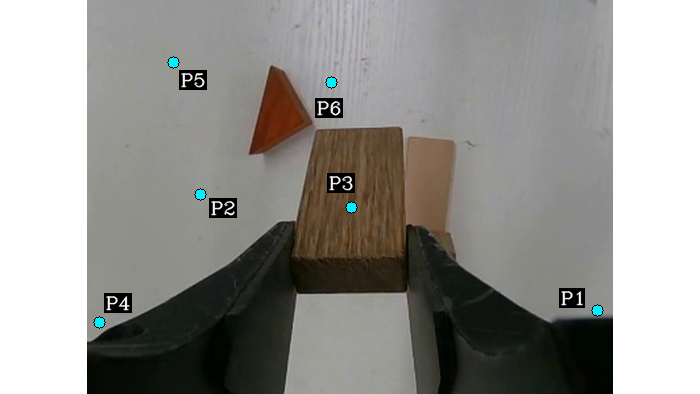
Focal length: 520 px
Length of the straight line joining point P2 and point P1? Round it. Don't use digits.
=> twenty-nine centimetres
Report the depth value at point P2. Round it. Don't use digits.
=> thirty-seven centimetres
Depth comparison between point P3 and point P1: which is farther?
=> point P1
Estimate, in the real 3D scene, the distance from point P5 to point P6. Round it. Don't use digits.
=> eleven centimetres
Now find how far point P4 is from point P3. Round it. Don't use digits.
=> thirty-two centimetres
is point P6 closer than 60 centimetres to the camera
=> yes
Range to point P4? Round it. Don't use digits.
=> thirty-nine centimetres
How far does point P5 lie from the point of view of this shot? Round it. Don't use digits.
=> thirty-six centimetres
